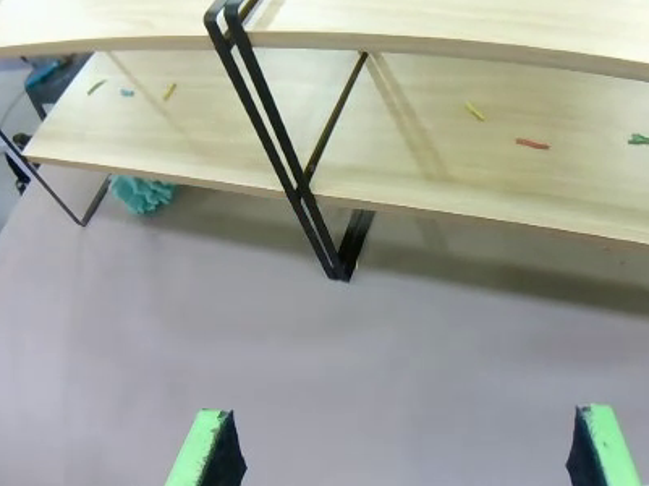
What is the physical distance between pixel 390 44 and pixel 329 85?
266mm

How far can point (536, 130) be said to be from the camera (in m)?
0.501

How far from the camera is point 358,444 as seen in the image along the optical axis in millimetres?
554

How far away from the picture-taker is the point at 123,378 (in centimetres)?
66.0

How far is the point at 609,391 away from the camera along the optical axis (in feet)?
1.677

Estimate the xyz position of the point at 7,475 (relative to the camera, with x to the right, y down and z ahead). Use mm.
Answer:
(-411, 285, 628)

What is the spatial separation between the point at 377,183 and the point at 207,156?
18.6cm

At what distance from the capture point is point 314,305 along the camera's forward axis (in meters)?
0.649

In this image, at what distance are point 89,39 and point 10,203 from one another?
209.6cm

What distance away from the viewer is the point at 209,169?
1.886 ft

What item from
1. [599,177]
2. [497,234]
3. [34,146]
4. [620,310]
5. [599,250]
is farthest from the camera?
[34,146]

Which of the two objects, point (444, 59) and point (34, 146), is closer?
point (444, 59)

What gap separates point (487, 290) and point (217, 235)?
34.1 centimetres

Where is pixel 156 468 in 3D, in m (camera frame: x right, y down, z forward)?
(-0.189, 0.242, 0.591)

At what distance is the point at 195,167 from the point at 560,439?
44.8 cm

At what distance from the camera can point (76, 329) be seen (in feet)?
2.351

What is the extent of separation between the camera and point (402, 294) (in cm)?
62.7

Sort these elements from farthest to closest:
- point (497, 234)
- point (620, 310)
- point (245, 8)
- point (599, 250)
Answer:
point (497, 234)
point (599, 250)
point (620, 310)
point (245, 8)

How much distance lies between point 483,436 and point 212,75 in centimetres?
49.1

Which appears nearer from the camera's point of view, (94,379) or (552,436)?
(552,436)

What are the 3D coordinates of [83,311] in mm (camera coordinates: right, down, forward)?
(-321, 87, 729)

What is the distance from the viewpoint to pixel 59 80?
198.1 cm

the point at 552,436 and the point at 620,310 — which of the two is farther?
the point at 620,310
